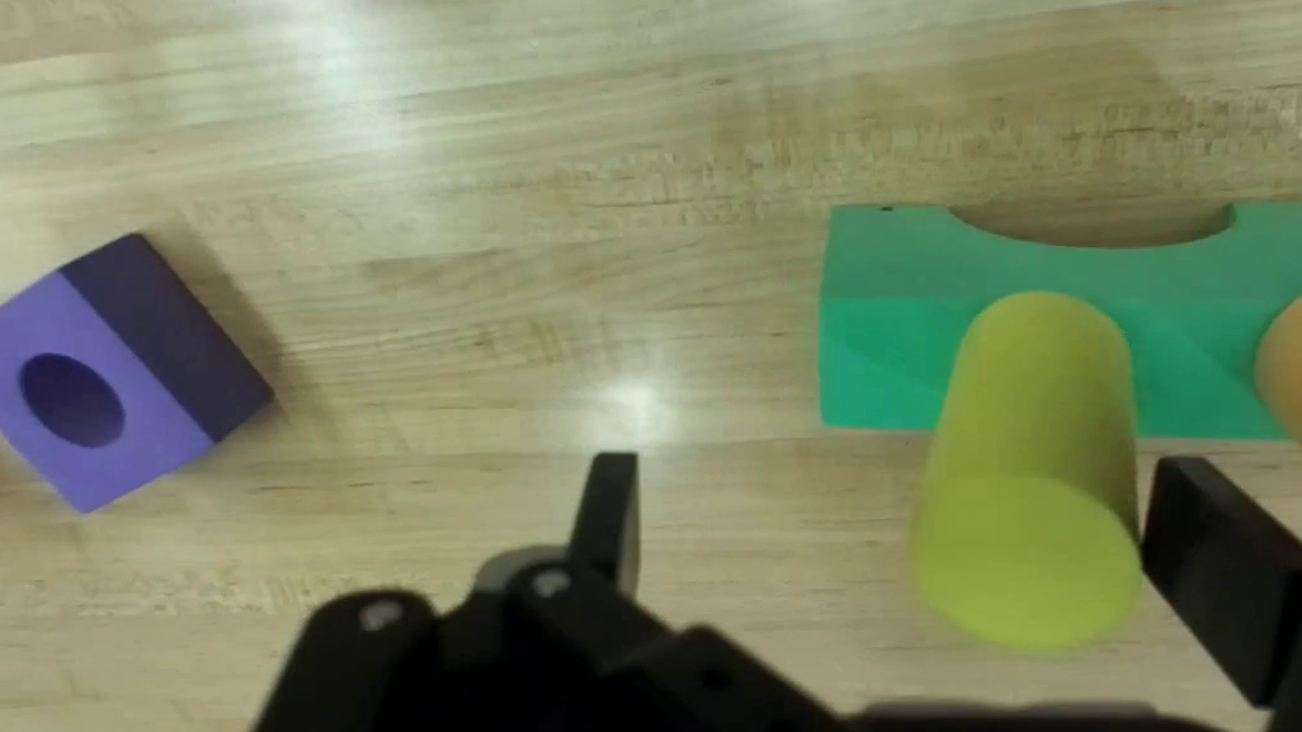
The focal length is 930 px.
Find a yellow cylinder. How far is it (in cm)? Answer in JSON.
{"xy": [1024, 562], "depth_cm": 15.4}
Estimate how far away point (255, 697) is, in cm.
44.0
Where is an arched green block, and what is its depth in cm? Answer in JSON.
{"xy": [1194, 296], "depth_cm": 21.0}
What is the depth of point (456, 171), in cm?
30.1
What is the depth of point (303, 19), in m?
0.29
